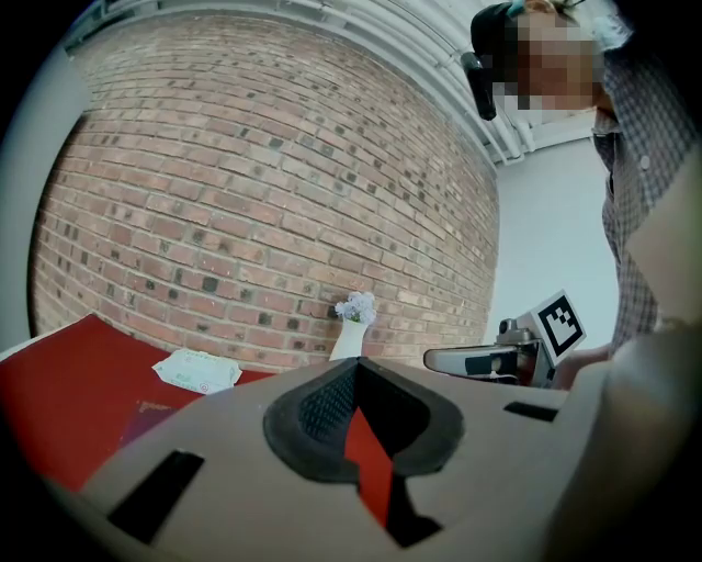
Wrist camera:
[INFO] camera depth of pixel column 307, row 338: 20 inches
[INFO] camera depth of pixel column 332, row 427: 3 inches
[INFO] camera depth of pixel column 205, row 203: 14 inches
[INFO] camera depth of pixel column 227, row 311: 15 inches
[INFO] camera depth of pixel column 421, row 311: 28 inches
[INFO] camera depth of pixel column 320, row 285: 20 inches
